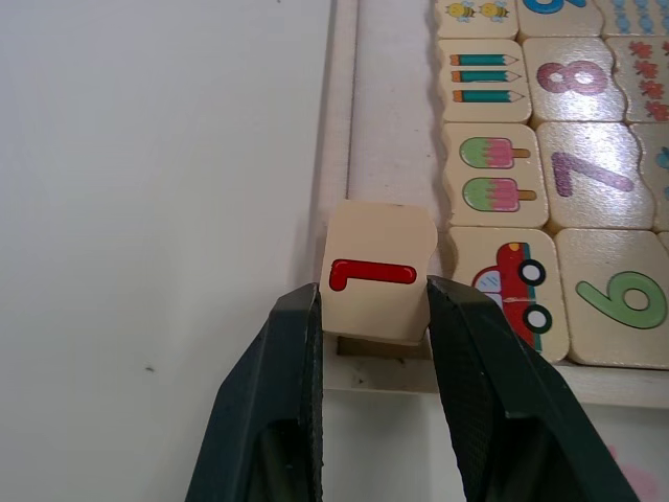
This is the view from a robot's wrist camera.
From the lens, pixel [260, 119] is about 5 in away.
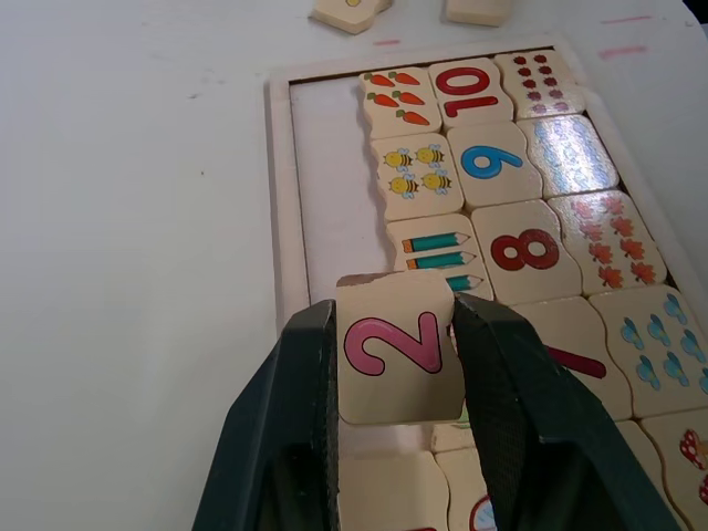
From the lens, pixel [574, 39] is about 7 in away.
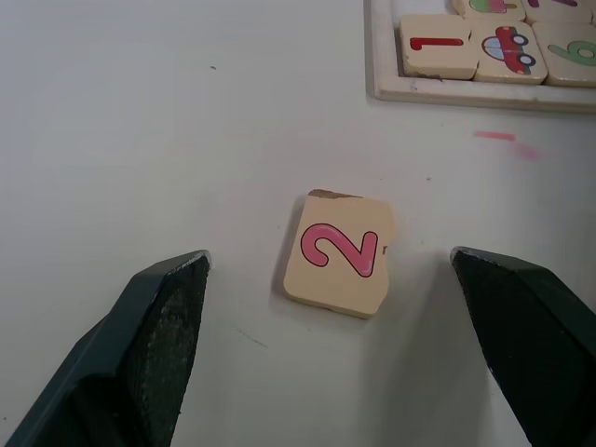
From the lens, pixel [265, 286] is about 4 in away.
